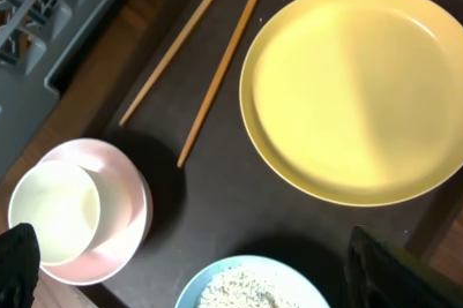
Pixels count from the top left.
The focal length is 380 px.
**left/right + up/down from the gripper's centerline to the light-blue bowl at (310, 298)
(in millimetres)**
Right 88 mm, down 158 mm

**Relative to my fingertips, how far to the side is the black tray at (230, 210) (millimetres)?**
Right 36 mm

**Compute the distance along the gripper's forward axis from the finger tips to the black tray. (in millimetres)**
192 mm

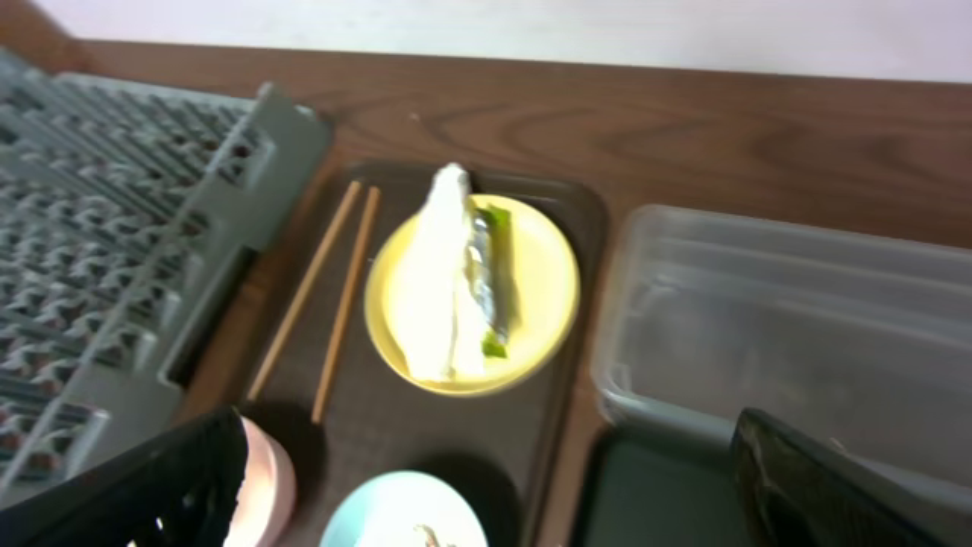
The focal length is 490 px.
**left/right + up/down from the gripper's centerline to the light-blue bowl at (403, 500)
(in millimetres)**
Left 58 mm, down 228 mm

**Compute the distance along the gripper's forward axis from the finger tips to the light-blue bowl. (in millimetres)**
183 mm

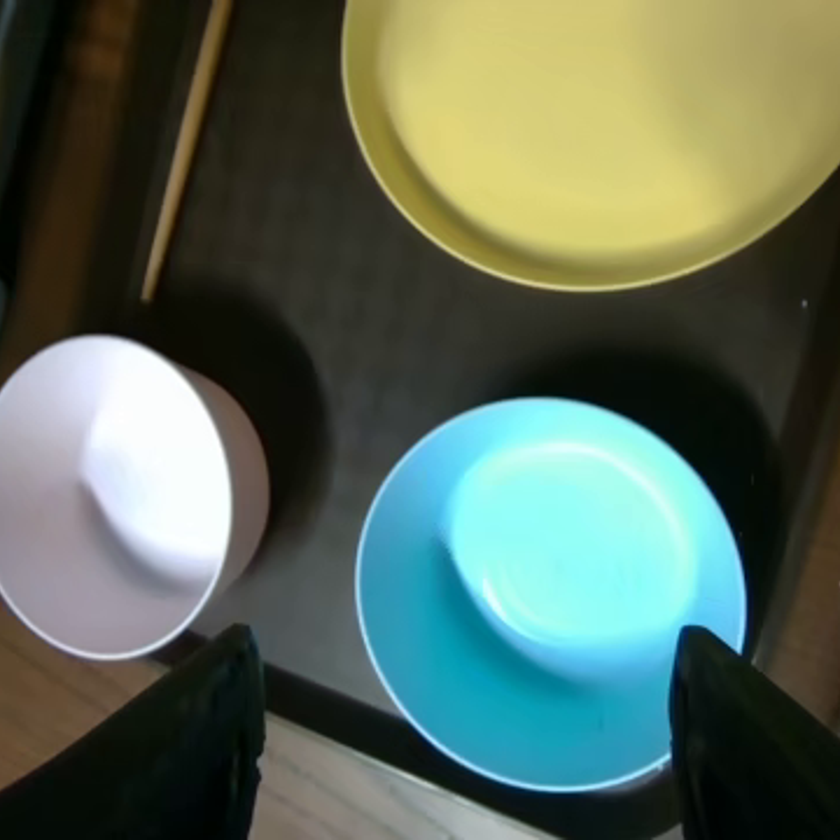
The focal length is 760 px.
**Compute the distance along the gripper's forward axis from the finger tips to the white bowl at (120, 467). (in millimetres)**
215 mm

